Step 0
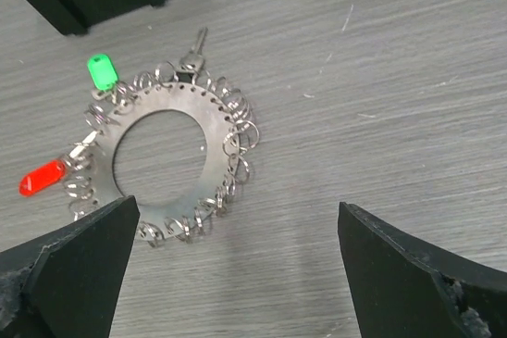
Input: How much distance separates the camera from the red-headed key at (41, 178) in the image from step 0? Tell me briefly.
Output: 322 mm from the camera.
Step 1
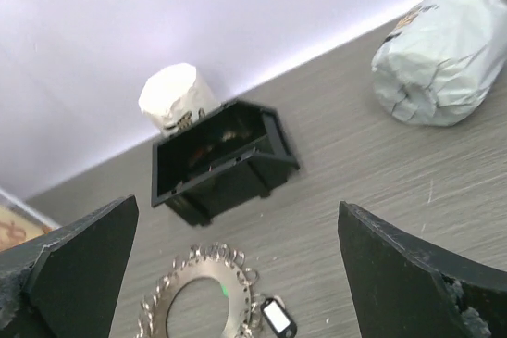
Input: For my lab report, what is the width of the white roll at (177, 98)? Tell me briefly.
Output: 98 mm, roughly.
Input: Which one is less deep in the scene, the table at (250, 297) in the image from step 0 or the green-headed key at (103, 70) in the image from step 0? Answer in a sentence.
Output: It's the table.
